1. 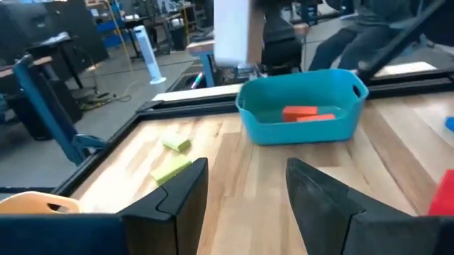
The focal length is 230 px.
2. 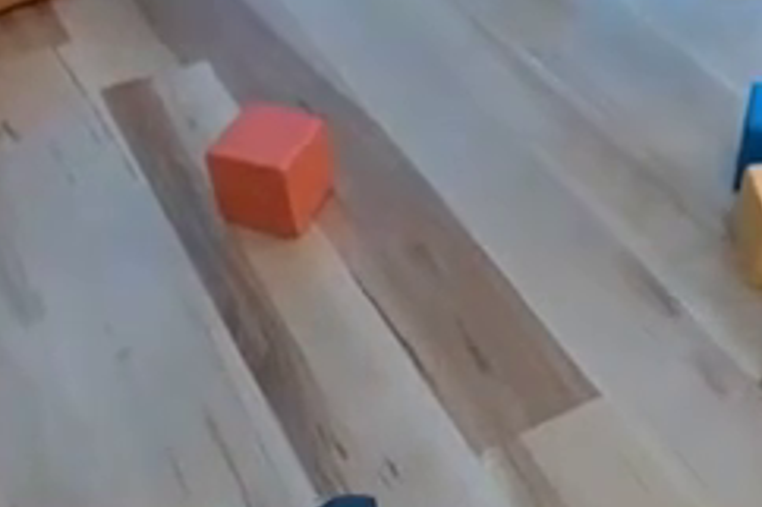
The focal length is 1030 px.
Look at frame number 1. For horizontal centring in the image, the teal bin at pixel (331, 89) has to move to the left.
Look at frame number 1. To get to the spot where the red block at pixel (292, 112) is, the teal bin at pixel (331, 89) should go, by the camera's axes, 8.1 cm left, 4.6 cm down and 1.7 cm back.
